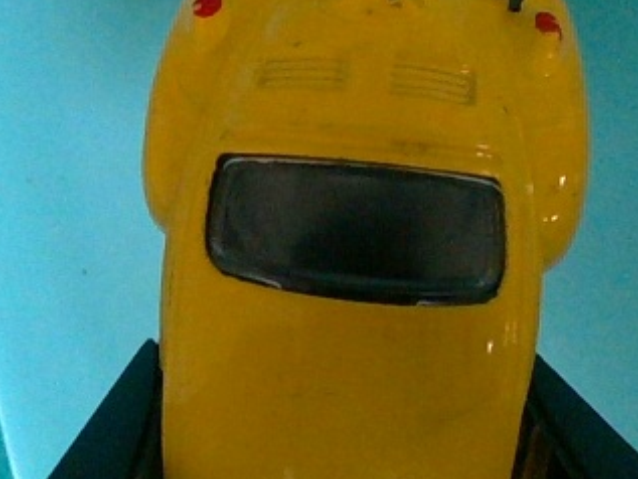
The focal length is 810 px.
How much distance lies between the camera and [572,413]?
8.4 cm

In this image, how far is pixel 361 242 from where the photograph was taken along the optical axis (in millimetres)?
72

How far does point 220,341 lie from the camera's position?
0.074 m

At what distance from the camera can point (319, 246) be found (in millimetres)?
72

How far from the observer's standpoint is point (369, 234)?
2.82 inches

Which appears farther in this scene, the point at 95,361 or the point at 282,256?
the point at 95,361

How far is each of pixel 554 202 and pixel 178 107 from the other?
0.126ft

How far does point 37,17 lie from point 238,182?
12.6 cm

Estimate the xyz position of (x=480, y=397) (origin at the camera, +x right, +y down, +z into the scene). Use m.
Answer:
(0.014, 0.014, 0.076)

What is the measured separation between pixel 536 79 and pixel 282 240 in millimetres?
29

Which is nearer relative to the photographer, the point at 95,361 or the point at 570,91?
the point at 570,91

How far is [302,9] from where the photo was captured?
0.076m

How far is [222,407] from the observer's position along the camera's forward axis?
76mm

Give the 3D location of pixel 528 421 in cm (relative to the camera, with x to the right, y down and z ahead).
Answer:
(2.1, 1.8, 8.4)

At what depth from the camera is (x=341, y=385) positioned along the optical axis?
74 millimetres

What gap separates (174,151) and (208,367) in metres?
0.022

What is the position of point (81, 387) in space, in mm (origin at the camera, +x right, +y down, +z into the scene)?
(-58, 36, 195)

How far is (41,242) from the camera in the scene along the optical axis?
187 mm

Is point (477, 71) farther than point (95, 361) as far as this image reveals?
No

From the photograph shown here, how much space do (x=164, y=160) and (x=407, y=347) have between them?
0.031 metres
